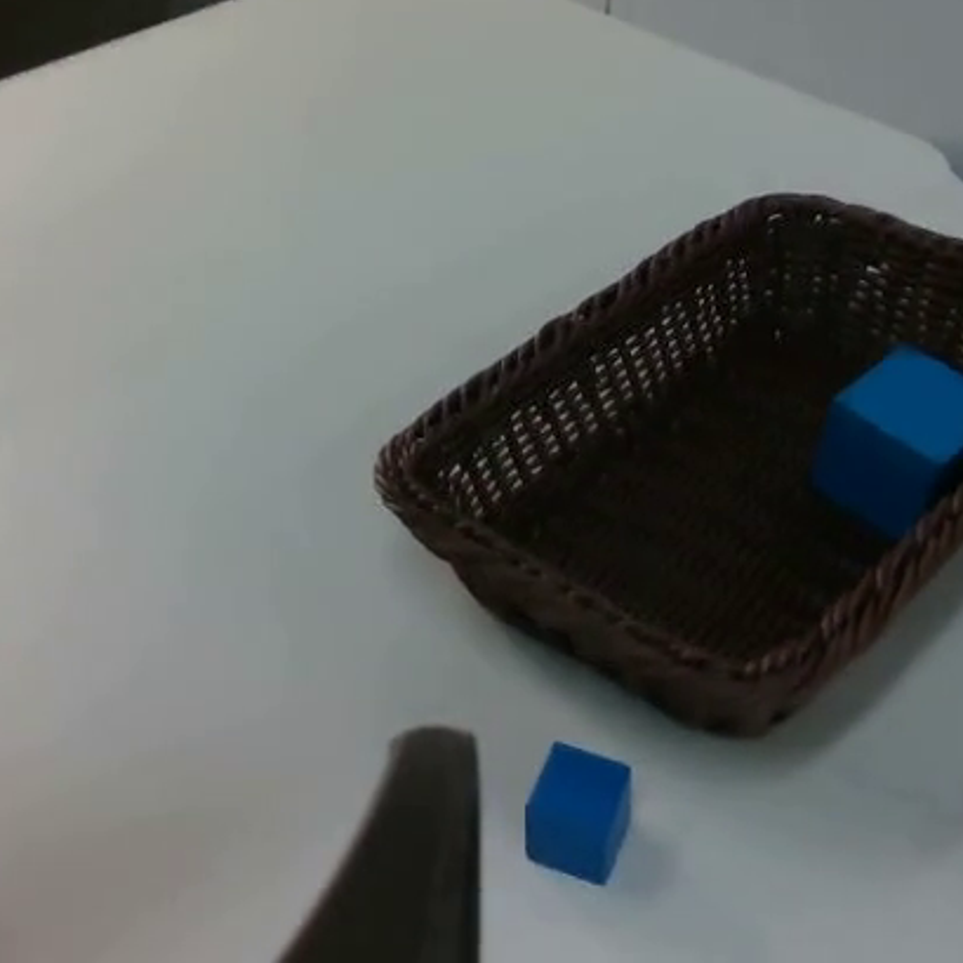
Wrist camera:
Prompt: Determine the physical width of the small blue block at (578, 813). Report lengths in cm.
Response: My estimate is 3.4 cm.

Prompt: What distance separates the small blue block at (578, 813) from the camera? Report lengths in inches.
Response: Roughly 18.2 in.

